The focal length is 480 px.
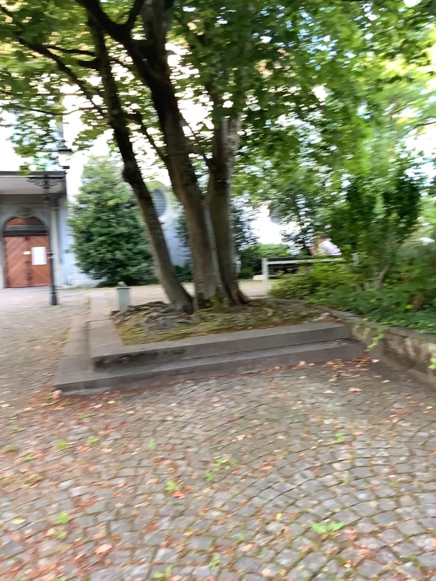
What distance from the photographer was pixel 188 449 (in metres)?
3.04

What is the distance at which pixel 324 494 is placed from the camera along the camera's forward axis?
7.79 ft

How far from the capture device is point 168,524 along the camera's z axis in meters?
2.24

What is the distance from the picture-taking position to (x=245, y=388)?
425cm

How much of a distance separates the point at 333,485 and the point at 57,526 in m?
1.37

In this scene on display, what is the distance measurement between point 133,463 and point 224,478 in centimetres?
60

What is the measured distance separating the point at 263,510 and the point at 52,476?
1271 millimetres

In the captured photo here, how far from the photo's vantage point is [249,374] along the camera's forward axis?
465 centimetres

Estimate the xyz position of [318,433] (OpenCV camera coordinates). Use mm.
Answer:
(654, 968, 3127)

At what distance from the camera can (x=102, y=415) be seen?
3.75m

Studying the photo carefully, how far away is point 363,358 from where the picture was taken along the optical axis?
4.77m

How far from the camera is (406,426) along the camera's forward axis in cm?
312

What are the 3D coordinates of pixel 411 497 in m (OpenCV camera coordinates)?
(0.93, 1.02, 2.31)

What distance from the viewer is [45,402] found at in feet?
13.6

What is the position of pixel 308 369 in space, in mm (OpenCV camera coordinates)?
(875, 818, 4598)

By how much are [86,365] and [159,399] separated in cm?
115

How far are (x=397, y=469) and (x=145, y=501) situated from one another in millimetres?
1335
